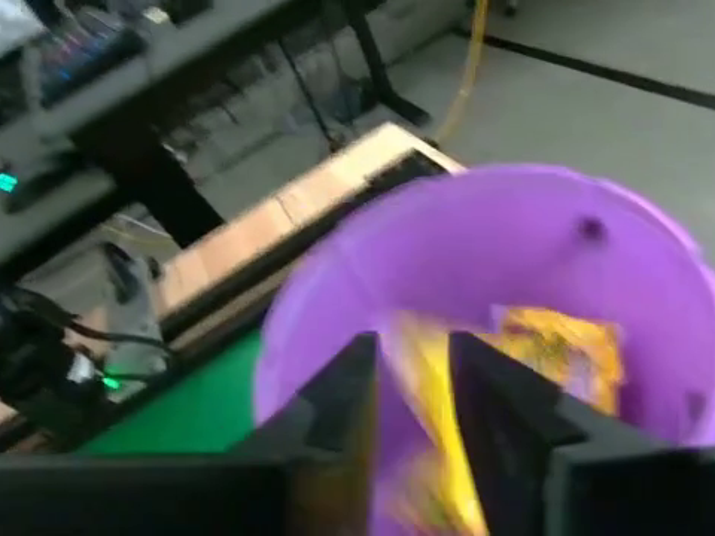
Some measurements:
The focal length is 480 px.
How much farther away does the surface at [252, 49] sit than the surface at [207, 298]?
about 23.9 centimetres

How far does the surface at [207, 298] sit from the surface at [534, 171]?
about 34.1 centimetres

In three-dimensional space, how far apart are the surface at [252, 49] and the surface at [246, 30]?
about 2.7 centimetres

